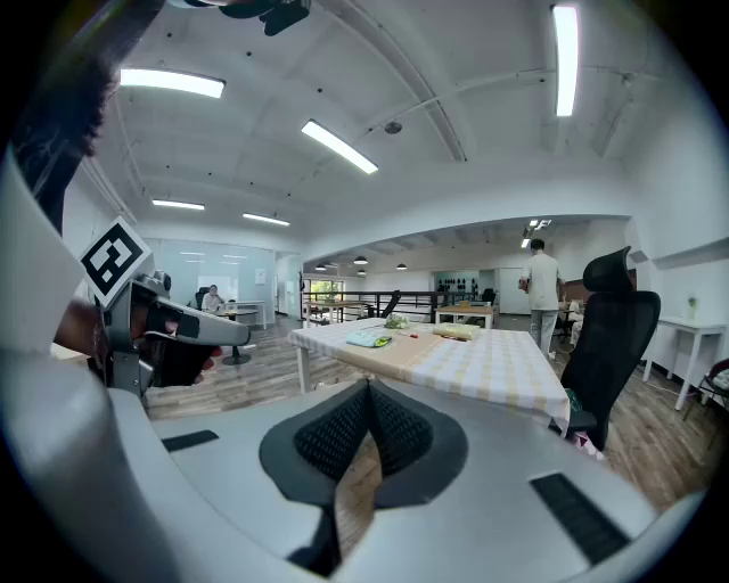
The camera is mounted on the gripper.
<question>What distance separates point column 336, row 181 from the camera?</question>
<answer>That's 3.948 metres.</answer>
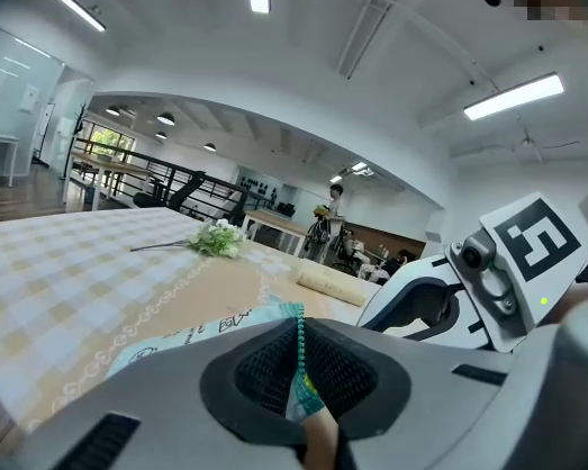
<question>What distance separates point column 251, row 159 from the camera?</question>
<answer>That's 4.744 metres.</answer>
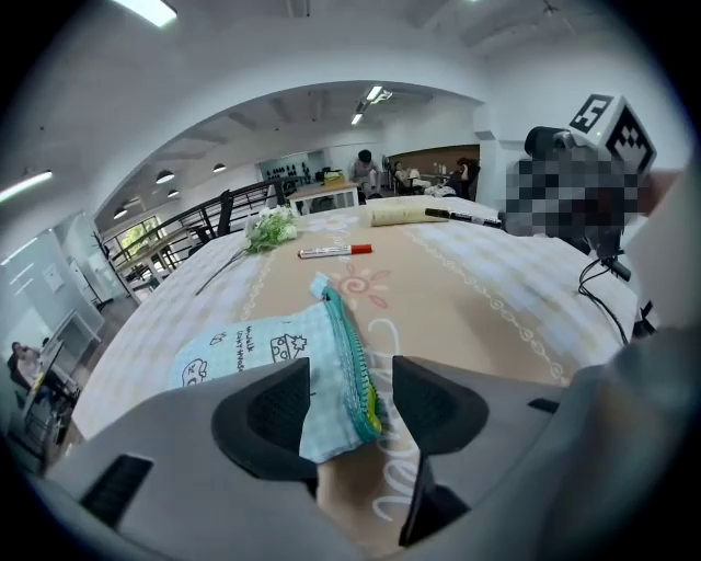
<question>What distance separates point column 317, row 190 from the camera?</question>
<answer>That's 1.928 metres.</answer>
